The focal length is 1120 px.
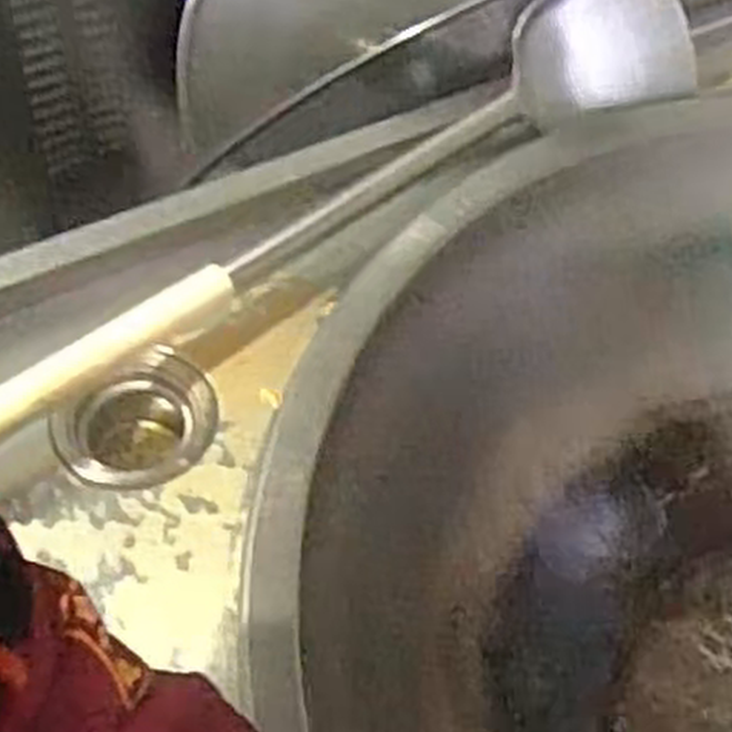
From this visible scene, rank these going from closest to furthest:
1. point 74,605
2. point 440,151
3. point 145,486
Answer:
point 74,605 → point 145,486 → point 440,151

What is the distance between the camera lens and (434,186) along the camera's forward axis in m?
0.851

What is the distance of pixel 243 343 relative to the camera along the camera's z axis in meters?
0.821

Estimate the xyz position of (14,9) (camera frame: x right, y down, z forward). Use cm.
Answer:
(-39.8, -40.4, 126.4)

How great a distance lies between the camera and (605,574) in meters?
0.936

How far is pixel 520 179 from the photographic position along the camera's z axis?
0.852 metres

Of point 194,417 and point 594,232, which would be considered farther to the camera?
point 594,232

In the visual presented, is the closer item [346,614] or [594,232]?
[346,614]

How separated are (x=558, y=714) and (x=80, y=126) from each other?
1026mm

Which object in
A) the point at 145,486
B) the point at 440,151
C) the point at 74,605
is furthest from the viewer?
the point at 440,151

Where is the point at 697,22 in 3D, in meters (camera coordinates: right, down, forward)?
(0.302, -0.313, 1.004)

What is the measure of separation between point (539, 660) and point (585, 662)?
0.038 meters

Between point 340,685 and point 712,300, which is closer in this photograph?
point 340,685

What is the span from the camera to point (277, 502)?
688 mm

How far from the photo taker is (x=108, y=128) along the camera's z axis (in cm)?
156.3

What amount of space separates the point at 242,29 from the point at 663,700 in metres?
1.161

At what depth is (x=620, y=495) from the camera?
37.76 inches

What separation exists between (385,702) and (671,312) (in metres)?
0.401

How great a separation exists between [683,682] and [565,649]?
0.098 metres

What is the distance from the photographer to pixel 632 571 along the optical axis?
3.091 feet

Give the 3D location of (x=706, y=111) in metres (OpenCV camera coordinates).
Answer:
(0.277, -0.207, 0.898)

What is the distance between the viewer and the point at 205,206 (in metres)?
0.826

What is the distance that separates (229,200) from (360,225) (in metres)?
0.099
